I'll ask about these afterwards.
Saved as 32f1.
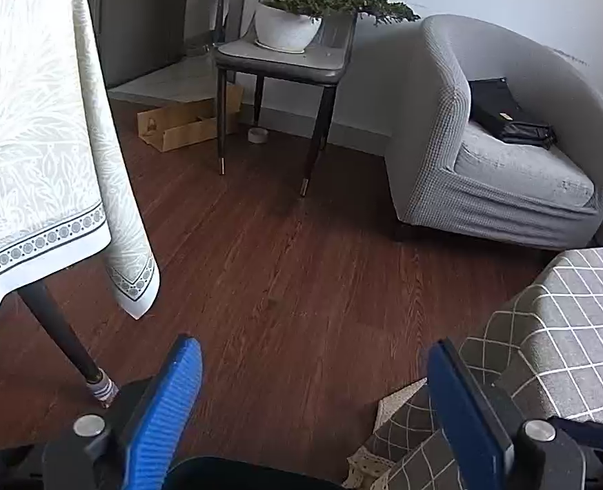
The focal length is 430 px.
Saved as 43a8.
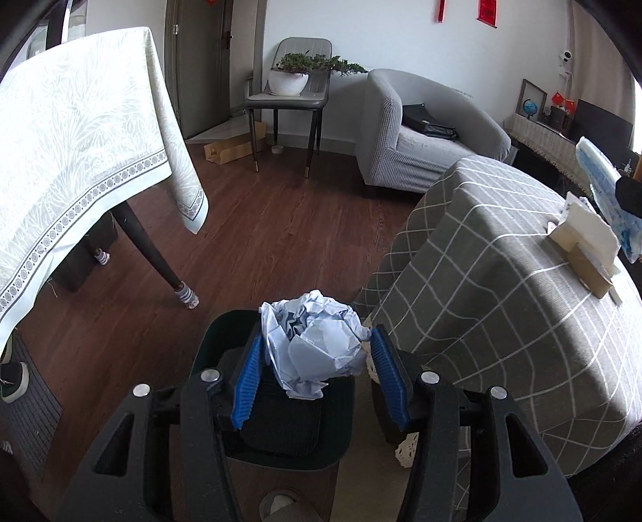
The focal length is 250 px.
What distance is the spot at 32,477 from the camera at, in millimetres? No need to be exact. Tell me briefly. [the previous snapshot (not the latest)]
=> It's about 68 mm away.
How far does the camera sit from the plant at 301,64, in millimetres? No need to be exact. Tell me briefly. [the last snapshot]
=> Around 883 mm.
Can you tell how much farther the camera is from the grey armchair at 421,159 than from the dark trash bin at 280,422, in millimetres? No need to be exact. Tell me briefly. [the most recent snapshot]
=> 463 mm behind.
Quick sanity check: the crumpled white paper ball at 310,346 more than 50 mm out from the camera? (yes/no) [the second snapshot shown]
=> yes
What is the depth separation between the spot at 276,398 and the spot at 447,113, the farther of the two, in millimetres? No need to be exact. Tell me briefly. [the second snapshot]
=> By about 566 mm.
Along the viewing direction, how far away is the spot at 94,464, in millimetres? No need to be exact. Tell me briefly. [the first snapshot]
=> Close to 73 mm.
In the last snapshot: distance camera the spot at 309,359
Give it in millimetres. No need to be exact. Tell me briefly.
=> 102 mm.
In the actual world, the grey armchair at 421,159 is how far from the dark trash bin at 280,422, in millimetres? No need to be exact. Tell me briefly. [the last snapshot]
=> The distance is about 1074 mm.
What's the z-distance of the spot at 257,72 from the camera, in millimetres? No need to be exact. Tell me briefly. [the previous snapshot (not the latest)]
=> 1200 mm from the camera.
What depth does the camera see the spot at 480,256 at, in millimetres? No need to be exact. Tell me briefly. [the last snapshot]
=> Approximately 159 mm.
